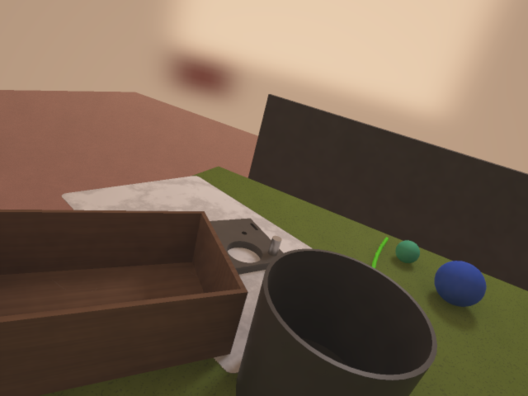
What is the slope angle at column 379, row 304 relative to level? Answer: 88 deg
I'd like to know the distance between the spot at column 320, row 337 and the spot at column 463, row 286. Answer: 250 mm
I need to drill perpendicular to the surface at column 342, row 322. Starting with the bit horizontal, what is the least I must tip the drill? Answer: 2 deg
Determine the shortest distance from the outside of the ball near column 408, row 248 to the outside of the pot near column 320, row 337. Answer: 279 mm
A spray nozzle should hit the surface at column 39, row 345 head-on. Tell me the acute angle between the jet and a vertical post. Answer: 90 deg
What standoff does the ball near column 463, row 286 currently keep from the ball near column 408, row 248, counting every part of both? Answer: 46 mm
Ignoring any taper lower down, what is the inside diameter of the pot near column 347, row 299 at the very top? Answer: 126 mm
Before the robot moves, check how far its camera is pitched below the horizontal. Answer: 23 deg
